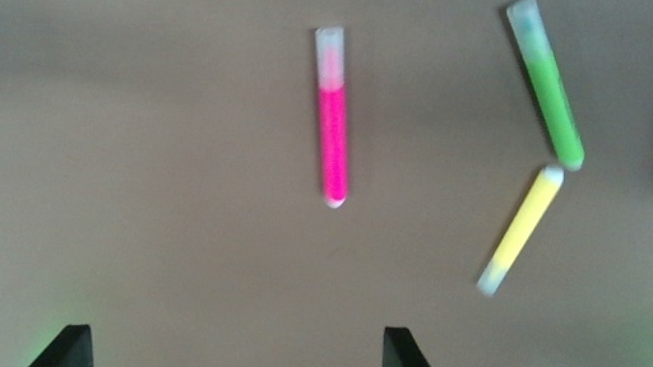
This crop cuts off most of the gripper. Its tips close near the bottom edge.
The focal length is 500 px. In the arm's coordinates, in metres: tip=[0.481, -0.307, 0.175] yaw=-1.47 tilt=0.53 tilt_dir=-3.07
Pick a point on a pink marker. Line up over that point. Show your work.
Pink marker: pixel (328, 37)
Spot straight below the gripper: (254, 100)
Error right in the image ≈ 0.044 m
Error up in the image ≈ 0.045 m
Image right, in the arm's axes = (cos(yaw), sin(yaw)) = (cos(-1.47), sin(-1.47)) = (0.101, -0.995)
Image up, in the arm's axes = (-sin(yaw), cos(yaw)) = (0.995, 0.101)
Move = error right × image right + error up × image up = 0.044 × (0.101, -0.995) + 0.045 × (0.995, 0.101) = (0.049, -0.039) m
Goal = tip + move = (0.481, -0.307) + (0.049, -0.039) = (0.530, -0.346) m
Distance to move = √(0.049² + (-0.039)²) = 0.063 m
Lined up before the move (within 0.02 m)? 0.063 ≥ 0.02, so no
